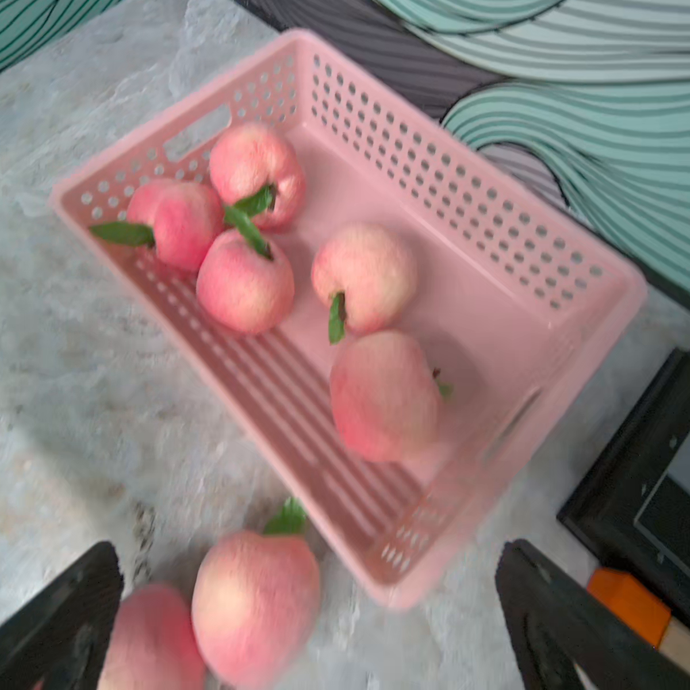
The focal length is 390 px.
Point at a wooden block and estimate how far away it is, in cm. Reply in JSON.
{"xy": [615, 587], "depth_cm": 24.3}
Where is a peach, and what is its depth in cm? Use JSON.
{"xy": [385, 394], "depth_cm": 24.0}
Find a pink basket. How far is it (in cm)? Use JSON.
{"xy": [527, 303], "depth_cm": 33.2}
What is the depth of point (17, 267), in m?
0.361
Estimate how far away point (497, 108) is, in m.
0.380
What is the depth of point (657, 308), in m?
0.340
